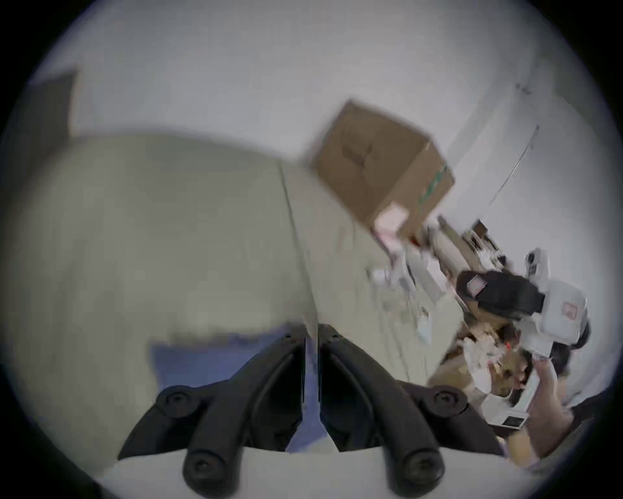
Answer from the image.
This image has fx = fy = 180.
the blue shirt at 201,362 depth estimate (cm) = 19.2
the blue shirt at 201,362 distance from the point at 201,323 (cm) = 6.0
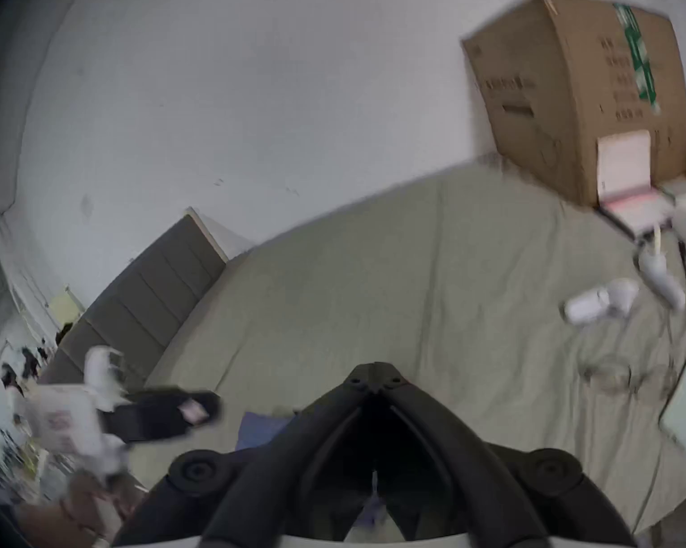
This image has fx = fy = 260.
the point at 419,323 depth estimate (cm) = 43.4
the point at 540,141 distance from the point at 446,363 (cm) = 65.3
